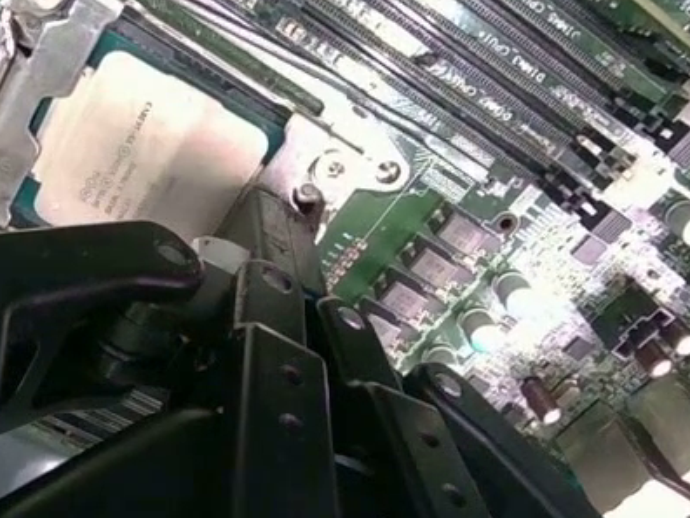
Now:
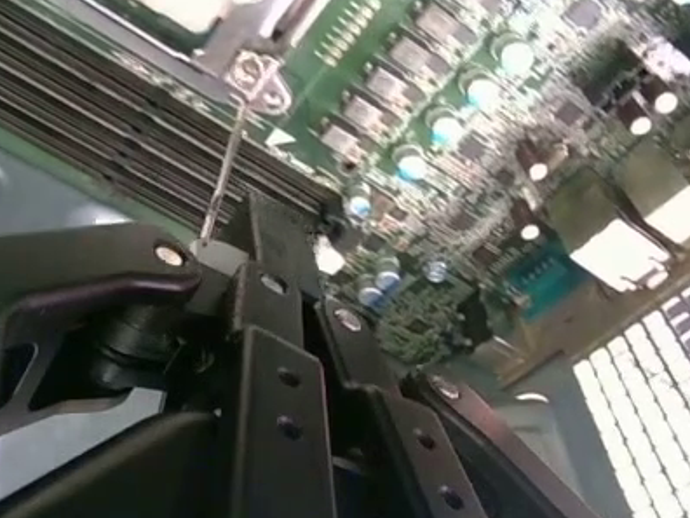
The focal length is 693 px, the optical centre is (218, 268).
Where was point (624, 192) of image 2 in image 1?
[647, 432]
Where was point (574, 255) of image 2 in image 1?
[603, 515]
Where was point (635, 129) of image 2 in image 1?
[656, 372]
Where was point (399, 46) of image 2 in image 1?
[391, 291]
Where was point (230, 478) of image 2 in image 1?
on the gripper
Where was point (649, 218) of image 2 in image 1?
[685, 475]
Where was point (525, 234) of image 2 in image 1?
hidden
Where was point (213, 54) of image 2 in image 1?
hidden
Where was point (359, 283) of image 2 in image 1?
out of view
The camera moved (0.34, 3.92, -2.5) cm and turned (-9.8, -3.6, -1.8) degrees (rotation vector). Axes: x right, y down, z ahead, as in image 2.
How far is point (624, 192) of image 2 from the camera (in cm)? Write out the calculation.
Same point in image 1: (647, 432)
Lens distortion: small
Corrected for the turn = (647, 432) rotated by (9.8, 3.6, 1.8) degrees = (693, 329)
Disparity in y = 329 - 192 = 137 px
Pixels from centre = 329 - 268 = 61 px
Depth = (focal length * move down - pixels from centre * move ahead) / disparity = (693 * 3.92 - 61 * (-2.5)) / 137 = (2716.56 - (-152.5)) / 137 = 2869.06 / 137 = 20.9 cm
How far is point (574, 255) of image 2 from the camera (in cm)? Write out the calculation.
Same point in image 1: (603, 515)
Lens distortion: small
Corrected for the turn = (603, 515) rotated by (9.8, 3.6, 1.8) degrees = (636, 407)
Disparity in y = 407 - 255 = 152 px
Pixels from centre = 407 - 268 = 139 px
Depth = (focal length * move down - pixels from centre * move ahead) / disparity = (693 * 3.92 - 139 * (-2.5)) / 152 = (2716.56 - (-347.5)) / 152 = 3064.06 / 152 = 20.2 cm
